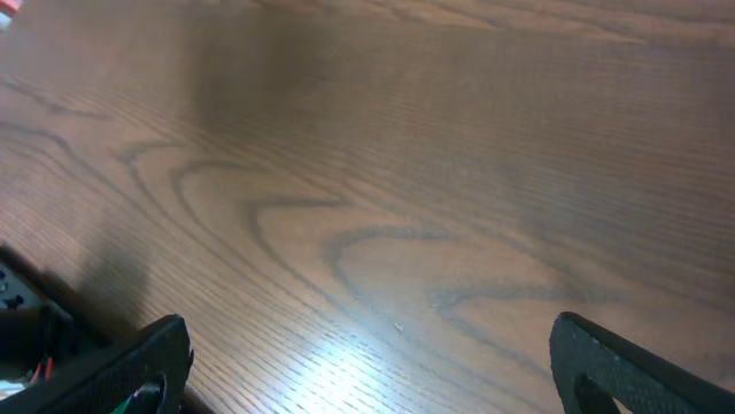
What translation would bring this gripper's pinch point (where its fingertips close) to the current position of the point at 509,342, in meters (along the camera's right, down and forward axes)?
(0.094, 0.053, 0.143)

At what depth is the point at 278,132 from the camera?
1.178ft

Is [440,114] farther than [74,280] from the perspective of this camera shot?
No

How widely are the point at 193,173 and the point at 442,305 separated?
0.28 metres

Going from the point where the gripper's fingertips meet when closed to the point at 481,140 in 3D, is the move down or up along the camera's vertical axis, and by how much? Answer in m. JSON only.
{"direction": "up", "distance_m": 0.084}

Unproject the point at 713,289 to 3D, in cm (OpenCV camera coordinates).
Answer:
(19.8, 4.7, 20.9)

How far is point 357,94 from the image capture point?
0.34 m

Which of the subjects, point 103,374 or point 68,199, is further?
point 68,199

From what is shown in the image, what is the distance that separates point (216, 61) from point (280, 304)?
0.29m

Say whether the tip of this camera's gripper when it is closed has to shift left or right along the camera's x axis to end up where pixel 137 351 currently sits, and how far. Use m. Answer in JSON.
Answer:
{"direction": "left", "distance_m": 0.046}

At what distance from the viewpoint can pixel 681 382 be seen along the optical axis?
0.06m

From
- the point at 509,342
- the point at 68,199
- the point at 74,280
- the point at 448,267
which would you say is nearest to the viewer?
the point at 509,342

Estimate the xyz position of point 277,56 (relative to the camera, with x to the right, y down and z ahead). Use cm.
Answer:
(-9.1, -15.6, 39.0)

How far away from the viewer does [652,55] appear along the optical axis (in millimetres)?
256

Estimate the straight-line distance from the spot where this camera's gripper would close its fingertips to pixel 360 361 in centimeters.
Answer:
19.1

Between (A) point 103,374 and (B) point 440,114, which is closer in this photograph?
(A) point 103,374

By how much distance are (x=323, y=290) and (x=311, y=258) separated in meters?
0.03

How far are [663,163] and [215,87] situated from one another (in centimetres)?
41.0

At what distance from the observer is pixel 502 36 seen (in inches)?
11.90

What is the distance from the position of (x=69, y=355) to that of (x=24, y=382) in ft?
0.13

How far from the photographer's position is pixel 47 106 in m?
0.53

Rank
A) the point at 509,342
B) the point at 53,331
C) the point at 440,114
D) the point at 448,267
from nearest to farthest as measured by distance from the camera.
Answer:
the point at 509,342 < the point at 448,267 < the point at 440,114 < the point at 53,331

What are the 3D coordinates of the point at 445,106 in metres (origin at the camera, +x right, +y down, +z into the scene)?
(0.066, -0.081, 0.303)

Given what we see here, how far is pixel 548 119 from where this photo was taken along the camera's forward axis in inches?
10.64

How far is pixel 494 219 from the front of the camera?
264mm

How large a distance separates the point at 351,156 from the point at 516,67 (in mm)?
149

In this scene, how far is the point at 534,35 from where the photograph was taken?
0.29m
